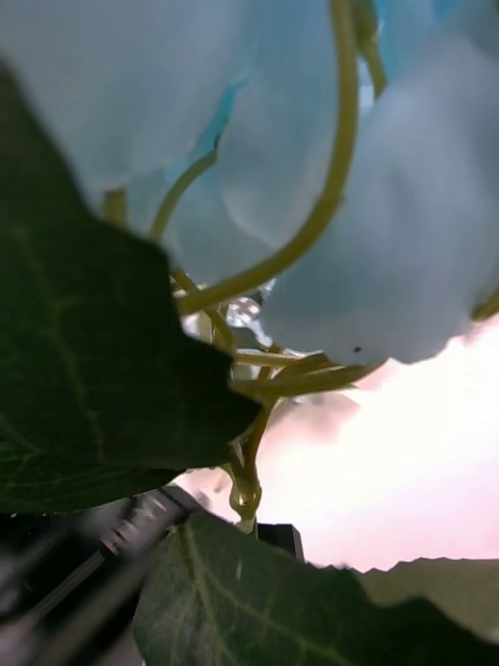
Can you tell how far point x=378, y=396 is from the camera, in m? I'd say 0.558 meters.
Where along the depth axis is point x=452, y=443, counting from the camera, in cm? I'd say 45.2 centimeters.
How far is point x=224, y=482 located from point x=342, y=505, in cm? approx 21.9 centimeters
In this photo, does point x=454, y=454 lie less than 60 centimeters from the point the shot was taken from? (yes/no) yes
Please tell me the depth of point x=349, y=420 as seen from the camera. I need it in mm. I'd say 565 millimeters.
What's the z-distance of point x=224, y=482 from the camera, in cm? That's 65.0 centimeters.
